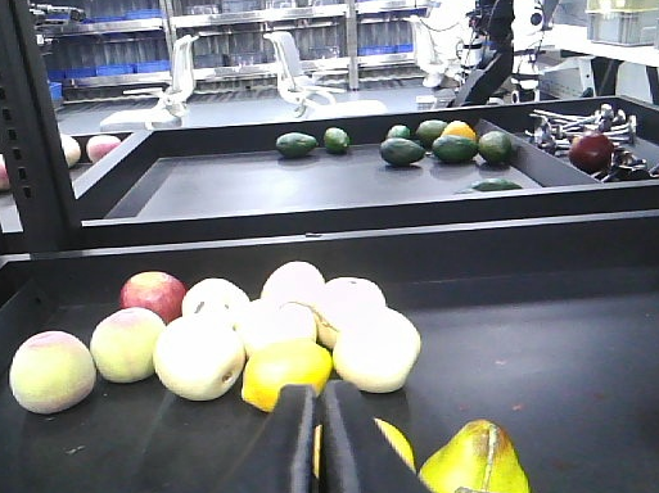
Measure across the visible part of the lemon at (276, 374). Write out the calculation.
Real size: about 8.6 cm
Edge pixels: (243, 387), (329, 355)
Size in pixels = sqrt((329 - 243)^2 + (387 - 355)^2) = 92 px
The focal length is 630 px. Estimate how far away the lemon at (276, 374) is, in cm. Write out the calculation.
Depth = focal length * real size / size in pixels = 630 * 8.6 / 92 = 58.9 cm
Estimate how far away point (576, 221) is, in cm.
81.1
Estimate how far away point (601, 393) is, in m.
0.587
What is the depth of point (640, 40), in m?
2.612
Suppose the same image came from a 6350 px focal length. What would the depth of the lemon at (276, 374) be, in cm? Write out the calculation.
Depth = focal length * real size / size in pixels = 6350 * 8.6 / 92 = 593.6 cm
